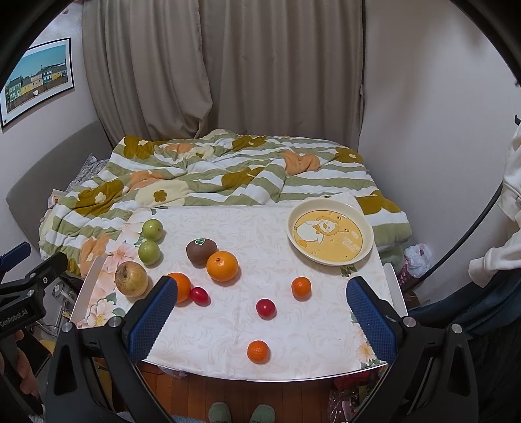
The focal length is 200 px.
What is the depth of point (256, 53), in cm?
100.6
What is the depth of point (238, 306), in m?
0.329
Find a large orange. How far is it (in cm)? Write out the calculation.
Position in the image: (222, 266)
Edges: (213, 253), (231, 280)
Span in the image = sqrt((231 - 213)**2 + (280 - 253)**2) = 32 px
Real span ~ 5.9 cm
Depth = focal length * real span / span in the image = 200 * 5.9 / 32 = 36.9 cm
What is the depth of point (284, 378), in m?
0.233
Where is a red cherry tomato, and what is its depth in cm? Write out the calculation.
Position in the image: (199, 295)
Edges: (191, 288), (208, 305)
Span in the image = sqrt((208 - 191)**2 + (305 - 288)**2) = 24 px
Real span ~ 4.1 cm
Depth = focal length * real span / span in the image = 200 * 4.1 / 24 = 34.2 cm
